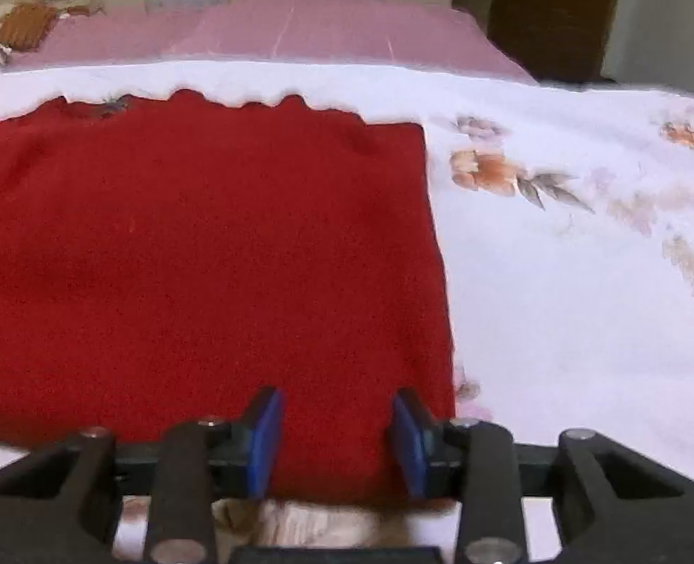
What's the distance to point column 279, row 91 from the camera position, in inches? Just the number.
16.8
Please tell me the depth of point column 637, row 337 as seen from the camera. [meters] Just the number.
0.233
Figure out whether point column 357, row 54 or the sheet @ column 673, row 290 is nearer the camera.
sheet @ column 673, row 290
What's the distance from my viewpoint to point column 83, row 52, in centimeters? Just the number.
146.9
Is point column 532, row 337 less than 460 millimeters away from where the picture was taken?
Yes
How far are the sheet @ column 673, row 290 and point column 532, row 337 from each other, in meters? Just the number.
0.106
